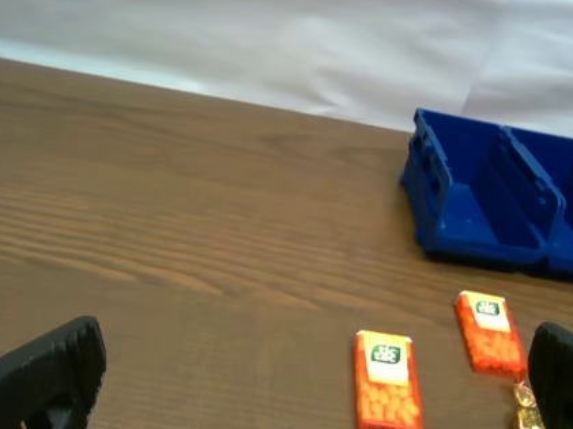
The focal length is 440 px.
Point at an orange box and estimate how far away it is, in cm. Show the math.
Position in the image: (388, 392)
Edges: (357, 381), (415, 378)
Size in the image = sqrt((415 - 357)^2 + (381 - 378)^2) = 58 px
Real size: about 3.8 cm
Depth = focal length * real size / size in the image = 440 * 3.8 / 58 = 28.8 cm
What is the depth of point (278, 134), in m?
0.556
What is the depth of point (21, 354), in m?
0.078
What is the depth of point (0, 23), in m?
0.562
